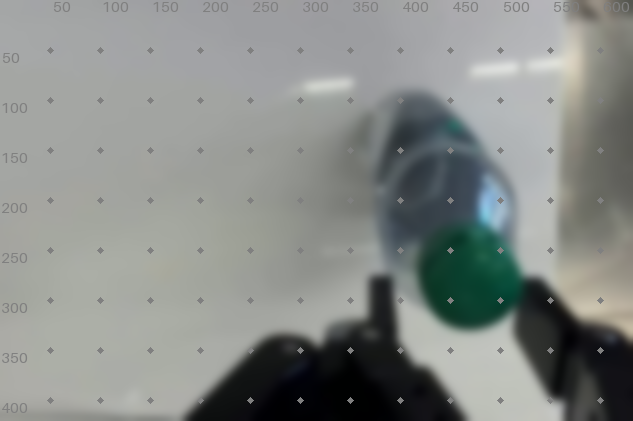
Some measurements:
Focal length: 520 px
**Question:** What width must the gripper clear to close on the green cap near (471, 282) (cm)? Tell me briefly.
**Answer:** The width across the green cap near (471, 282) works out to 2.8 centimetres.

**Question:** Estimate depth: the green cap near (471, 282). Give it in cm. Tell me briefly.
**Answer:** Along the camera's viewing axis, the green cap near (471, 282) is 15.0 centimetres out.

